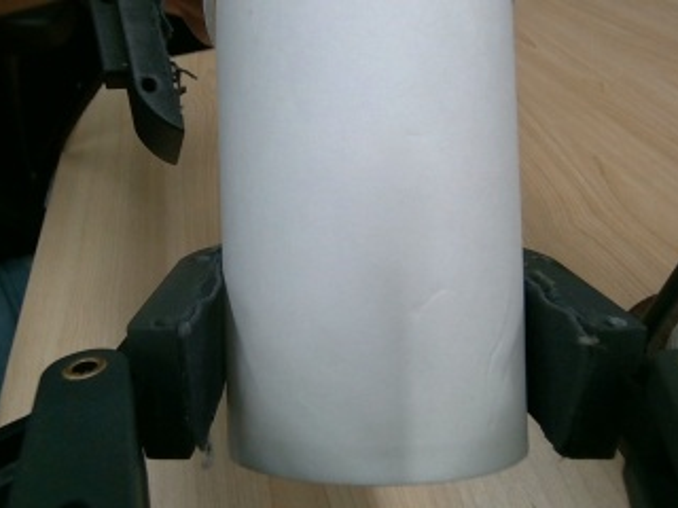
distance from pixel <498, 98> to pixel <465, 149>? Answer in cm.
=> 1.2 centimetres
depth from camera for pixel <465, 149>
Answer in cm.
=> 7.3 centimetres
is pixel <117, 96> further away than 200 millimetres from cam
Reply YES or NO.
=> YES
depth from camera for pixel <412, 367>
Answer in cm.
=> 7.0 centimetres
